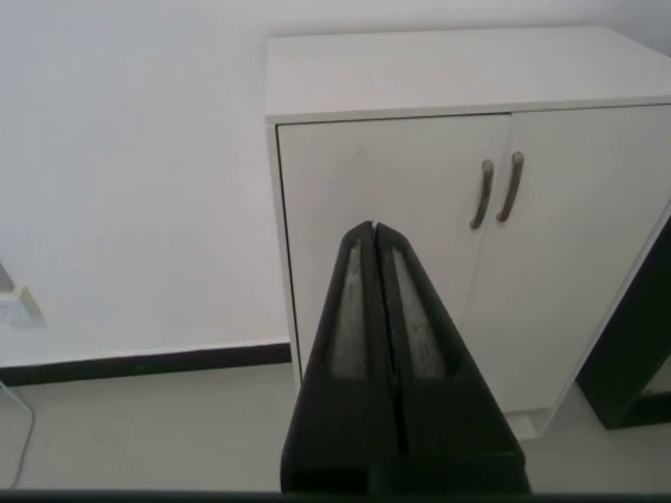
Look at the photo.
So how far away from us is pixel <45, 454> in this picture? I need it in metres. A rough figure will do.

1.11 metres

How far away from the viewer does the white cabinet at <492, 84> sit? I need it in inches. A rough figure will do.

22 inches

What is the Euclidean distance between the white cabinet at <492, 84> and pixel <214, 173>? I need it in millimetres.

550 millimetres

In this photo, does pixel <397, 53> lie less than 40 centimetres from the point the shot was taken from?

nope

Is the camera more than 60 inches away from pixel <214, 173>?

nope

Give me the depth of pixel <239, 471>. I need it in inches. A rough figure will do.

43 inches

